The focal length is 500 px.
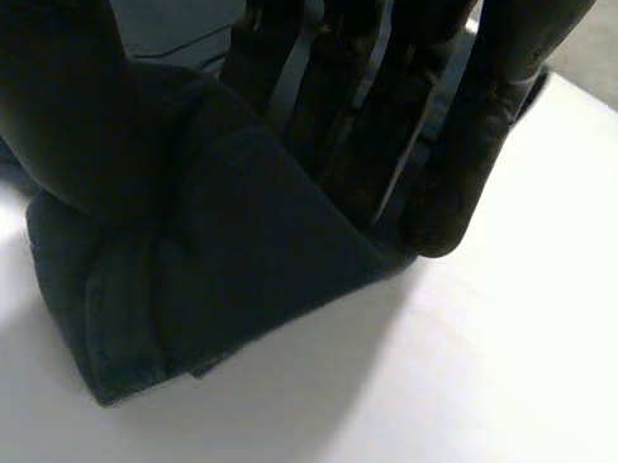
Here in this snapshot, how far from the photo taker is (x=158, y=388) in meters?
0.105

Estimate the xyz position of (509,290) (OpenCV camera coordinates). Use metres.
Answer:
(0.079, 0.023, 0.200)

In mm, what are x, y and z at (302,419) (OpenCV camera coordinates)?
(-2, 45, 119)

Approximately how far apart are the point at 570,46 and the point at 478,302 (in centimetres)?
51.2

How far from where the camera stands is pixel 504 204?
26.4 cm

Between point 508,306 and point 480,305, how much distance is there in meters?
0.014

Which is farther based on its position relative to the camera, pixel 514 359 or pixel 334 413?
pixel 514 359

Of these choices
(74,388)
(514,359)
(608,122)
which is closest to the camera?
(74,388)

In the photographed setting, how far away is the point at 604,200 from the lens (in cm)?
33.8

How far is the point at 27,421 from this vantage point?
0.089m

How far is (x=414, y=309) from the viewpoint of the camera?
168 mm

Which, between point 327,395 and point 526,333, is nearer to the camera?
point 327,395

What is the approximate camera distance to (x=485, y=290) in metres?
0.194

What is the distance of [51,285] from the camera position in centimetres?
9.8

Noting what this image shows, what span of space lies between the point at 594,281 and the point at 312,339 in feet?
0.557

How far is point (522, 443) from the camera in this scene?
148mm

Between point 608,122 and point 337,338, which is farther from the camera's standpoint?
point 608,122

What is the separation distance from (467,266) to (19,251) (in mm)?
158

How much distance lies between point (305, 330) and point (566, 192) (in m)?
0.244

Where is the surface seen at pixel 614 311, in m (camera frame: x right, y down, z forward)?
(0.137, 0.036, 0.229)

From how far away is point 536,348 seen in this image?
0.181m

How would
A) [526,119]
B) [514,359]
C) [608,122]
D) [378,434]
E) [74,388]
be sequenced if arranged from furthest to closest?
[608,122] > [526,119] > [514,359] > [378,434] > [74,388]
